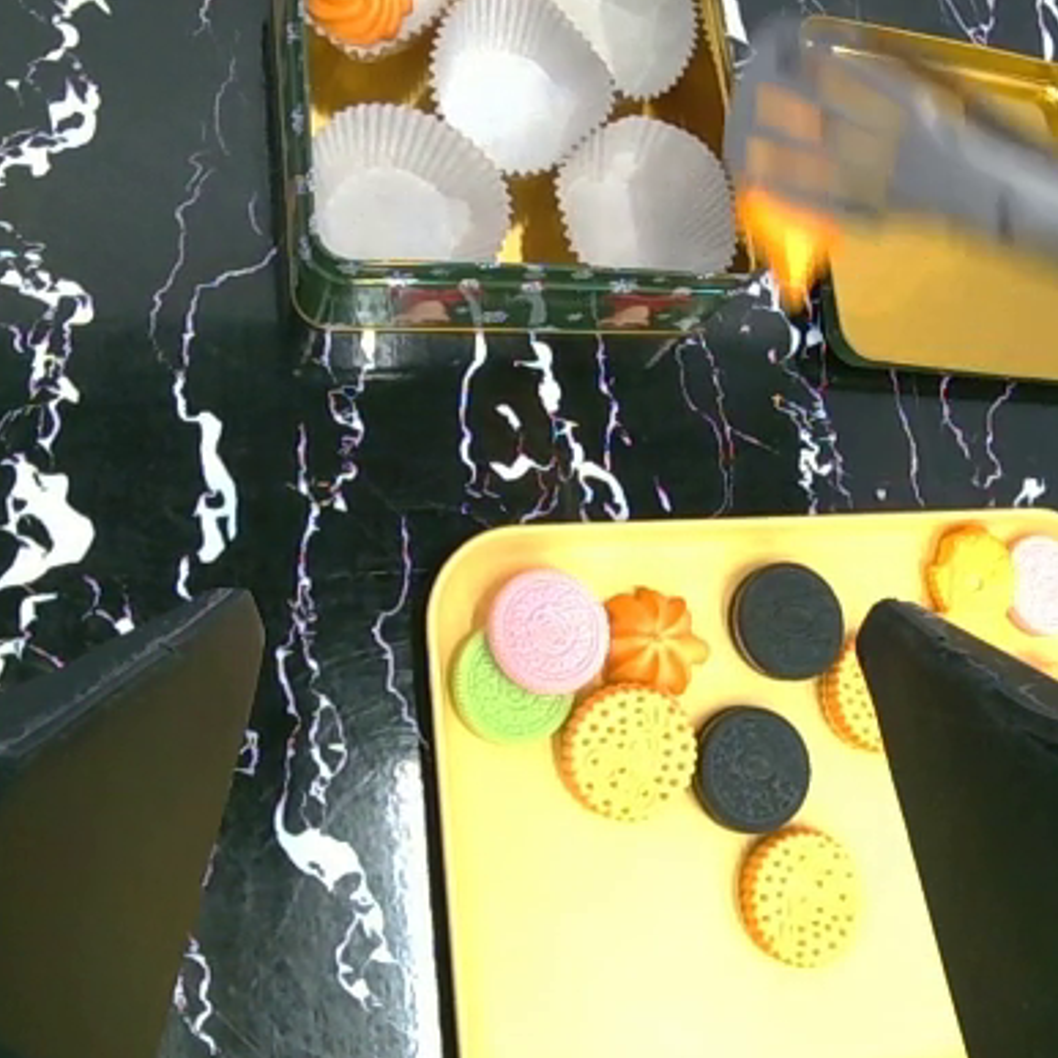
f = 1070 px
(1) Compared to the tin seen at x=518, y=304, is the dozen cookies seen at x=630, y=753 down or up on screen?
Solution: Down.
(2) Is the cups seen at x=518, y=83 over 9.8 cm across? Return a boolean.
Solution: False
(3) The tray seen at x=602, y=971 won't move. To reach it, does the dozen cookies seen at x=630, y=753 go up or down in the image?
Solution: Down.
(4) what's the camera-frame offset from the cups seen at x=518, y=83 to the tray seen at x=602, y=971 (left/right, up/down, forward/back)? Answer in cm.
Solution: 3.2 cm to the right, 32.4 cm down, 5.2 cm back.
